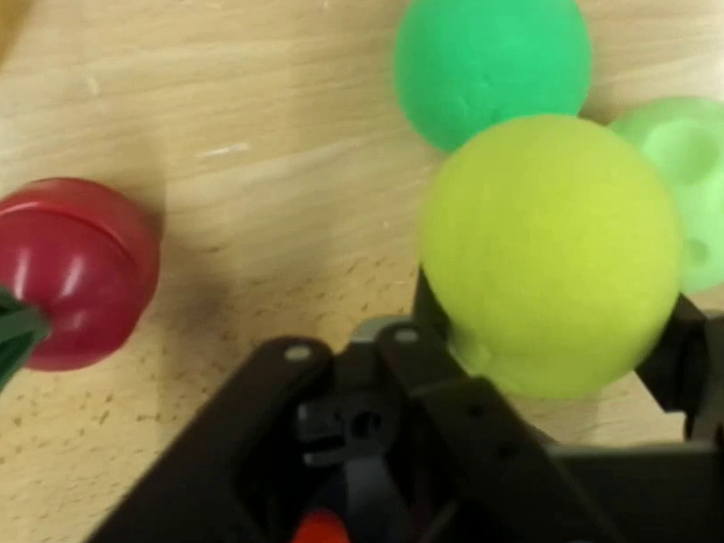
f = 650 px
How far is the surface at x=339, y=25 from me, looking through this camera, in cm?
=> 22.2cm
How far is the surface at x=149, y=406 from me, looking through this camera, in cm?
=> 25.4cm
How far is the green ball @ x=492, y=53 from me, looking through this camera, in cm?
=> 17.3cm
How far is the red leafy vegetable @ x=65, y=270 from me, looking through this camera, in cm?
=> 18.7cm
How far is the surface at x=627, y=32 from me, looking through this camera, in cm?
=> 22.6cm
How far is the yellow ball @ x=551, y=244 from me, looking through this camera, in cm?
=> 12.6cm
